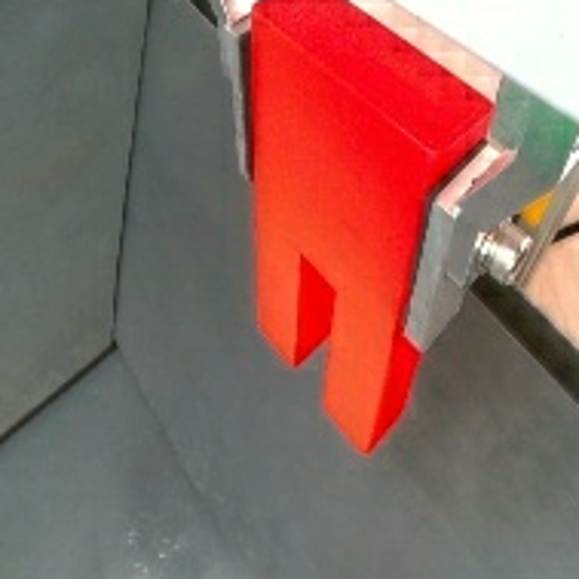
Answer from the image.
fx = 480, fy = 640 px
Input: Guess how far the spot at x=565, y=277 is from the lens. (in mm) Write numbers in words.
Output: Four hundred sixty-one millimetres.
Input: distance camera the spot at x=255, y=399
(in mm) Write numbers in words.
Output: Three hundred twenty millimetres.
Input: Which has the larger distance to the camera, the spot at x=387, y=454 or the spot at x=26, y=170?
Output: The spot at x=26, y=170.
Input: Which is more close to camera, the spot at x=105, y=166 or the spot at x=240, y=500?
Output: The spot at x=240, y=500.
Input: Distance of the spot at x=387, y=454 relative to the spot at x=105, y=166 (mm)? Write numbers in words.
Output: Two hundred seventy-three millimetres.
